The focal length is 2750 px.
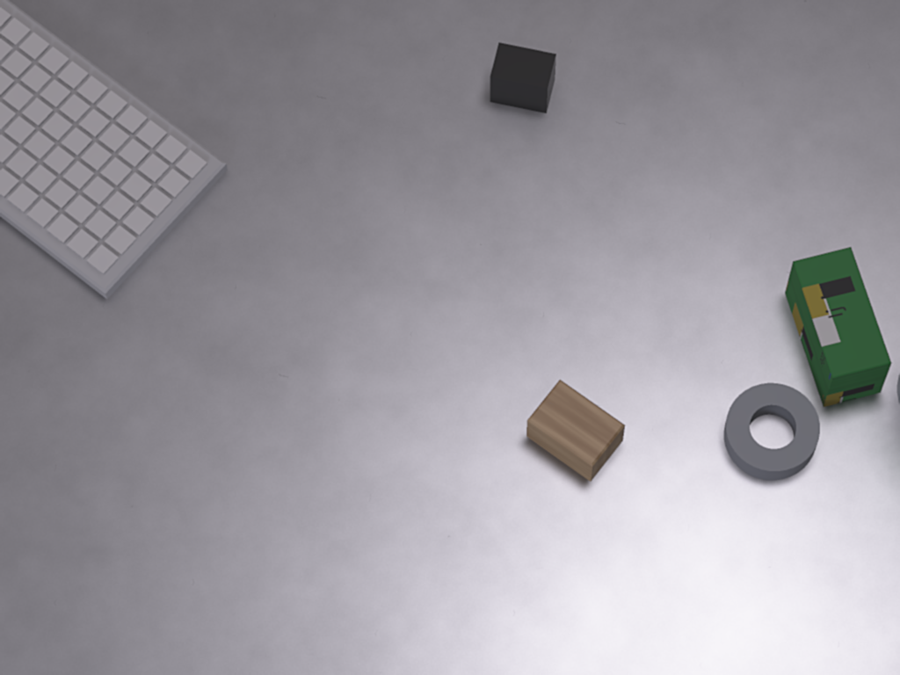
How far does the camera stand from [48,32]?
6.598ft

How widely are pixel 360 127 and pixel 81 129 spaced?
20.1 centimetres

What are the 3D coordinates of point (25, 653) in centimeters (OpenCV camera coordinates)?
(-28.5, 21.2, 185.0)

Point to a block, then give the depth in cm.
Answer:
[522, 77], 196.4 cm

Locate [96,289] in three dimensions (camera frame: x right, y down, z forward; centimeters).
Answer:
(-25.0, -3.4, 194.4)

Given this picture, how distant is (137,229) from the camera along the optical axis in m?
1.948

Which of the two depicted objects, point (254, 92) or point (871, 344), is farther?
point (254, 92)

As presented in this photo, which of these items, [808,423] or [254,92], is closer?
[808,423]

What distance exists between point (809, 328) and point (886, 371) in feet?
0.197

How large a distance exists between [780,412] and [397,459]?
266 millimetres

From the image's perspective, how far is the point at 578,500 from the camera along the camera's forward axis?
1.886 meters

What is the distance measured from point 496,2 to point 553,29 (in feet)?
0.157

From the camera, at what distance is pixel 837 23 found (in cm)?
202.2

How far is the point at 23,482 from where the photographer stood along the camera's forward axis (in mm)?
1896

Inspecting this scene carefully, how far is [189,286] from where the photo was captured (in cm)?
194.9

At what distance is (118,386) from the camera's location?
192.2 centimetres

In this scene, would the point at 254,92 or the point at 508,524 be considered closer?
the point at 508,524

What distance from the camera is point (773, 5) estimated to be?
202.8cm
